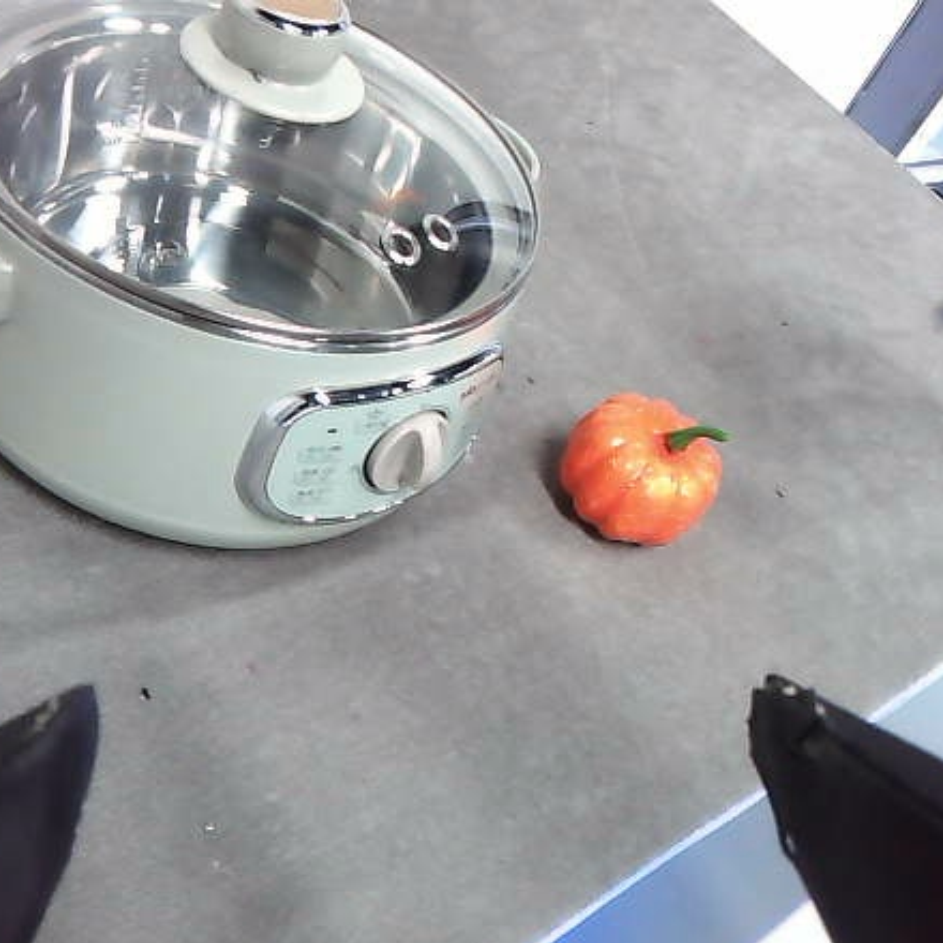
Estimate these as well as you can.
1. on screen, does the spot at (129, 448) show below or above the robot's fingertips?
above
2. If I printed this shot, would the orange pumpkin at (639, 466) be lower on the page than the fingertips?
no
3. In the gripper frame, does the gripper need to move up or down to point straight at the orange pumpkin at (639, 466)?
down
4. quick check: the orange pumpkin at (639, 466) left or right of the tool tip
right
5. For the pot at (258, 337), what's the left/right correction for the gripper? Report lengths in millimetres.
left 56
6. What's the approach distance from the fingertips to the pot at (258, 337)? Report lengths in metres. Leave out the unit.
0.207
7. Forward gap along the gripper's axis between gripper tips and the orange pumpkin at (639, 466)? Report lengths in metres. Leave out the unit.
0.345
